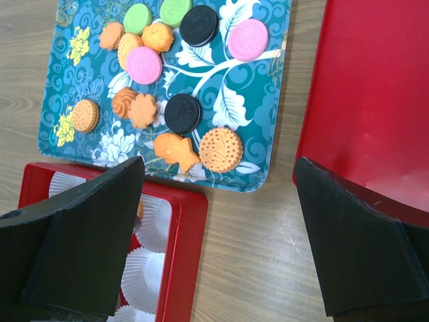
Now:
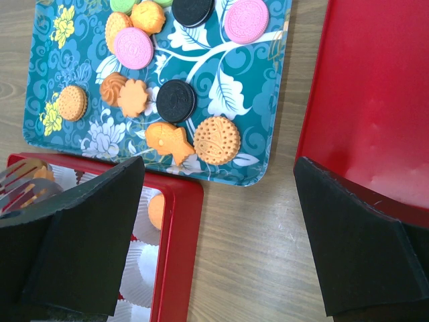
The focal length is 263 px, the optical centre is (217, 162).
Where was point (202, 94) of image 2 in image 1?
[207, 107]
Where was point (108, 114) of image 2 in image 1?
[118, 126]
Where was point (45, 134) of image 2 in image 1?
[58, 145]
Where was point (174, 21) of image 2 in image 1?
[182, 40]
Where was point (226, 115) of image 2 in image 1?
[230, 126]
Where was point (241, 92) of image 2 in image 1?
[243, 105]
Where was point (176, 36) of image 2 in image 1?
[183, 54]
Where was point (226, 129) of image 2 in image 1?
[230, 139]
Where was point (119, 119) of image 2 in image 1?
[129, 131]
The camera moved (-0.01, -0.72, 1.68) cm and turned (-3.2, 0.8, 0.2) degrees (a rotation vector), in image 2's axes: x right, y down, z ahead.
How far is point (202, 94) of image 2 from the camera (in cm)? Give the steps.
Match in image 1: (207, 107)
Lens distortion: small
Without the rotation = (207, 107) rotated by (3.2, -0.8, -0.2) degrees = (203, 91)
Disparity in y = 91 - 94 = -3 px, too small to triangulate
Depth ≈ 27.5 cm
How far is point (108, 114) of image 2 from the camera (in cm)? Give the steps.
Match in image 1: (118, 126)
Lens distortion: small
Without the rotation = (118, 126) rotated by (3.2, -0.8, -0.2) degrees = (113, 111)
Disparity in x = 113 - 108 = 5 px, too small to triangulate
Depth ≈ 33.1 cm
